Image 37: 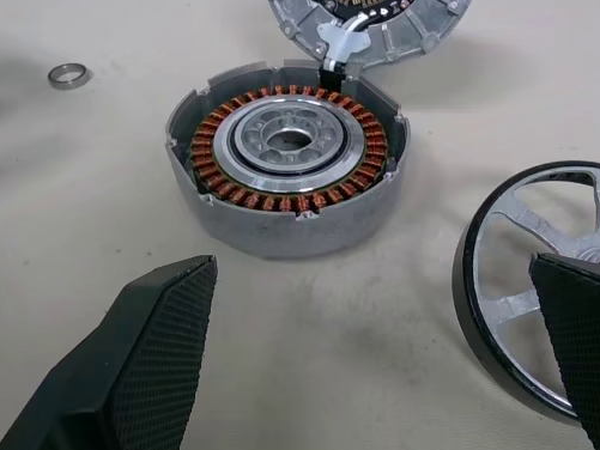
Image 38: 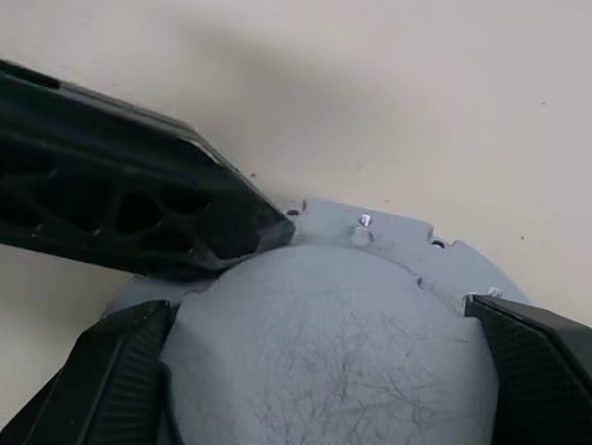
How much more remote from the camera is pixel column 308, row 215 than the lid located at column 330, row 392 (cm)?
Behind the lid located at column 330, row 392, at a greater camera distance, sits pixel column 308, row 215, by 3 cm.
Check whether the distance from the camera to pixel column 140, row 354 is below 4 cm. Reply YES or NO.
NO
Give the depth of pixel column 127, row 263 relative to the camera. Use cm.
The range from the camera to pixel column 127, row 263 is 10 cm.
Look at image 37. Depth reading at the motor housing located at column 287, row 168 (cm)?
The camera is separated from the motor housing located at column 287, row 168 by 17 cm.
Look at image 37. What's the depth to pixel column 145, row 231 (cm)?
Judging by eye, pixel column 145, row 231 is 18 cm from the camera.
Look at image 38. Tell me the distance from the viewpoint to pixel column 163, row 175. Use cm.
The distance from the camera to pixel column 163, row 175 is 9 cm.
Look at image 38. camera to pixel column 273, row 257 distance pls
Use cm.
The z-distance from the camera to pixel column 273, row 257 is 10 cm.
